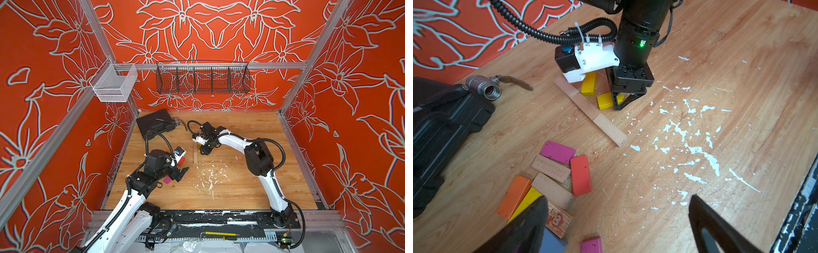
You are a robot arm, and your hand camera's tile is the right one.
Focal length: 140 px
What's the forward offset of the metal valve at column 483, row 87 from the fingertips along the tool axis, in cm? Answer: Around 26.0 centimetres forward.
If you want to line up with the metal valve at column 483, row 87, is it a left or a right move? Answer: Left, I think.
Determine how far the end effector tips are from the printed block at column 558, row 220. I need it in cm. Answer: Distance is 18.3 centimetres.
